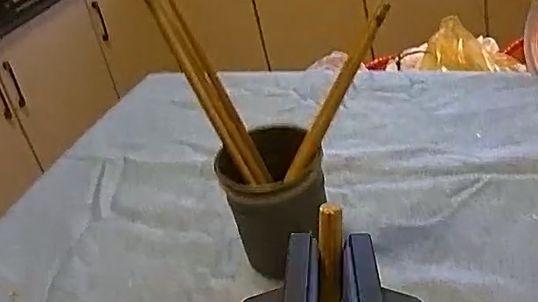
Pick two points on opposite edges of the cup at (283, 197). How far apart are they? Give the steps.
Real size ≈ 7.0 cm
Endpoints: (233, 217), (324, 182)
Size in the image = sqrt((324 - 233)^2 + (217 - 182)^2) = 97 px
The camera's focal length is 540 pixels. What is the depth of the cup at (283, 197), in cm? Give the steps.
Depth = focal length * real size / size in the image = 540 * 7.0 / 97 = 39.0 cm
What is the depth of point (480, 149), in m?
0.504
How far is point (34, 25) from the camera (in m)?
1.228
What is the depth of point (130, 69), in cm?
161.8
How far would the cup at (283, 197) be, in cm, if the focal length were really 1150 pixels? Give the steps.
Depth = focal length * real size / size in the image = 1150 * 7.0 / 97 = 83.0 cm
